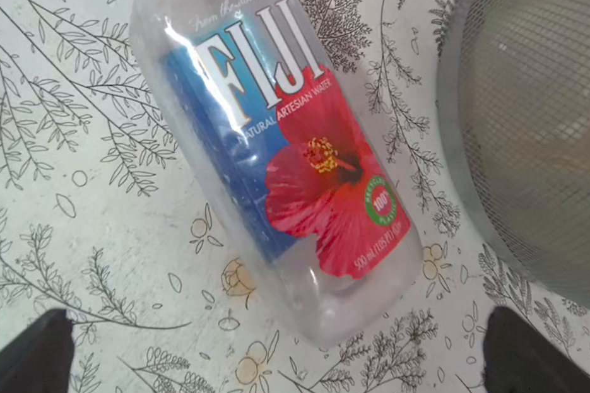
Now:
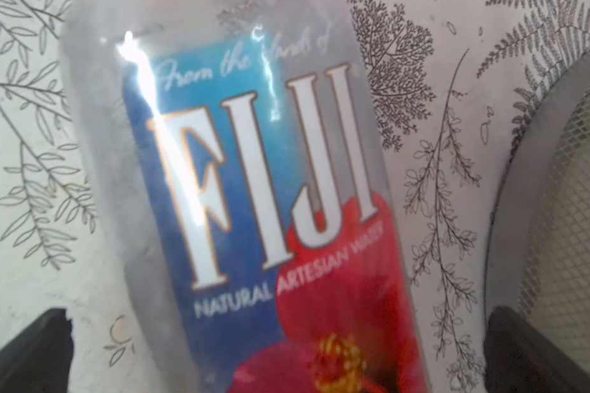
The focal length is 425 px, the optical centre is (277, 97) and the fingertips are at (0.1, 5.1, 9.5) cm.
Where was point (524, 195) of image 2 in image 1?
[451, 82]
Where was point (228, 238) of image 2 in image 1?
[245, 96]
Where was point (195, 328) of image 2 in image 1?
[239, 151]
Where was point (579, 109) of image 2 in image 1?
[471, 8]
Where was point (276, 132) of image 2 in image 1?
[257, 38]
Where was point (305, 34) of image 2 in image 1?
out of view
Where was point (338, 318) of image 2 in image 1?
[315, 129]
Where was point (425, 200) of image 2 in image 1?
[384, 102]
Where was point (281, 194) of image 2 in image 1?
[267, 69]
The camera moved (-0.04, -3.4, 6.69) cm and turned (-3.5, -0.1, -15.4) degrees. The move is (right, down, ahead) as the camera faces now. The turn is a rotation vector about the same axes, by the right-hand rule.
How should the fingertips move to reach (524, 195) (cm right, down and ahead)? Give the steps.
In image 1: (451, 82)
Lens distortion: small, but non-square pixels can throw off triangulation
Depth ≈ 17.2 cm
Right of the camera ≈ 10.0 cm
Down from the camera ≈ 3.7 cm
Offset = (right, down, depth) - fingertips = (10.0, 3.7, 17.2) - (0.1, 5.1, 9.5) = (9.9, -1.4, 7.7) cm
Would closing now pinch that exact spot? no
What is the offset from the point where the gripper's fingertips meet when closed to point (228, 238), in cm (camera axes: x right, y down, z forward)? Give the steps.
In image 1: (245, 96)
Lens distortion: small
With the camera's turn undone = (245, 96) rotated by (3.5, 0.1, 15.4) degrees = (251, 62)
Disparity in y = 62 - 238 = -176 px
Pixels from centre = 62 - 97 = -35 px
Depth = (focal length × move down - pixels from centre × move ahead) / disparity = (425 × (-3.4) - (-35) × 6.69) / (-176) = (-1445 - (-234.15)) / (-176) = -1210.85 / (-176) = 6.9 cm
Right of the camera ≈ -0.8 cm
Down from the camera ≈ 2.1 cm
Offset = (right, down, depth) - fingertips = (-0.8, 2.1, 6.9) - (0.1, 5.1, 9.5) = (-0.9, -3.0, -2.6) cm
Would closing now pinch that exact spot? no
